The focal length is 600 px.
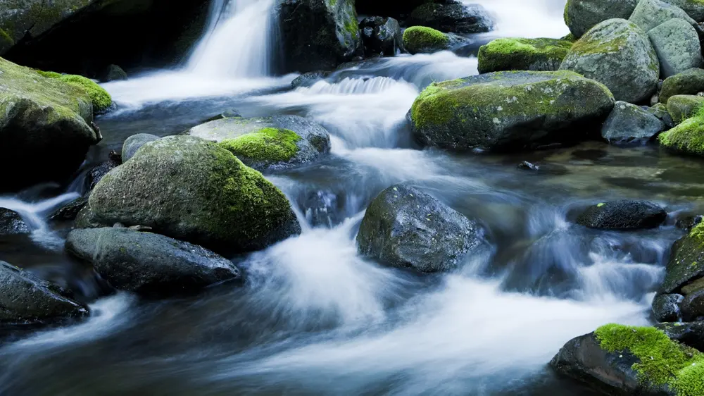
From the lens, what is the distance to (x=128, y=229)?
5805mm

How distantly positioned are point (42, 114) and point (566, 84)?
7255mm

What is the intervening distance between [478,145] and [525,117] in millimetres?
824

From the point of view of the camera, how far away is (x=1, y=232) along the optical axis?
22.3 feet

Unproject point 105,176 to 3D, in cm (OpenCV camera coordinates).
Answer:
(-258, -22, 624)

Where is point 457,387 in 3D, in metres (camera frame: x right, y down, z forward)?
(0.76, 1.36, 4.30)

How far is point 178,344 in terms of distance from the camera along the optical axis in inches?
192

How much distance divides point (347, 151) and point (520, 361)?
5649 millimetres

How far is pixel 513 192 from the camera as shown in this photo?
24.7ft

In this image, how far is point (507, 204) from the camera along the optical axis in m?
7.09

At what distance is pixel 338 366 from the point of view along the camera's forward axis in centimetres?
462

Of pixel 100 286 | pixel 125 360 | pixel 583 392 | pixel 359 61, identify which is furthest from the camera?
pixel 359 61

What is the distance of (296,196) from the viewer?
7484mm

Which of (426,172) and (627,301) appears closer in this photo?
(627,301)

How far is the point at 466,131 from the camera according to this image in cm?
923

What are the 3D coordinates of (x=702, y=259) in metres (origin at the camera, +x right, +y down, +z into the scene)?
(2.93, 0.52, 5.00)

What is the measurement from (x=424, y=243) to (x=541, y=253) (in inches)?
47.1

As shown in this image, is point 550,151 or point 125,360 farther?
point 550,151

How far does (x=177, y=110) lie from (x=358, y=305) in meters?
7.90

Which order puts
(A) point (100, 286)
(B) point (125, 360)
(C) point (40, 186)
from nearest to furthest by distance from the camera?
(B) point (125, 360) → (A) point (100, 286) → (C) point (40, 186)

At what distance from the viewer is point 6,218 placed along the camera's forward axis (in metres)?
6.89

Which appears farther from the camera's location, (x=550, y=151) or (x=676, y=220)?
(x=550, y=151)

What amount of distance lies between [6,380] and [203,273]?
1817 mm
